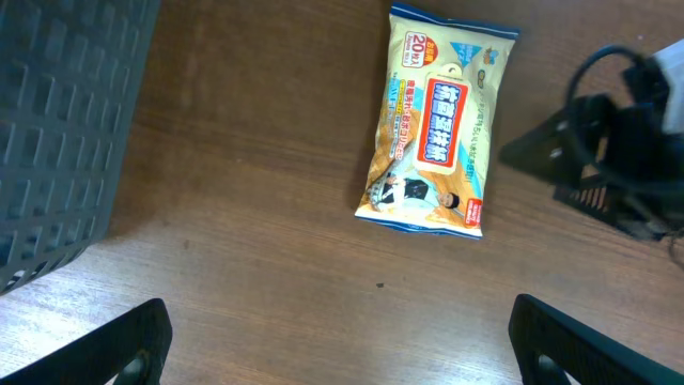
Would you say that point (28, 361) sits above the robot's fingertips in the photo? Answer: No.
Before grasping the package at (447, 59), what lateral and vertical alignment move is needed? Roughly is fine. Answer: Right by 11 cm, up by 4 cm.
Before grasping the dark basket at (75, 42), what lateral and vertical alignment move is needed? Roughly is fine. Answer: Left by 19 cm, up by 6 cm.
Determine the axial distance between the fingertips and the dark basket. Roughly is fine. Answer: ~20 cm.
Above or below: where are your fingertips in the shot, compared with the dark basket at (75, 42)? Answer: Below.
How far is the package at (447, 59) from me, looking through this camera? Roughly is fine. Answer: ~35 cm.
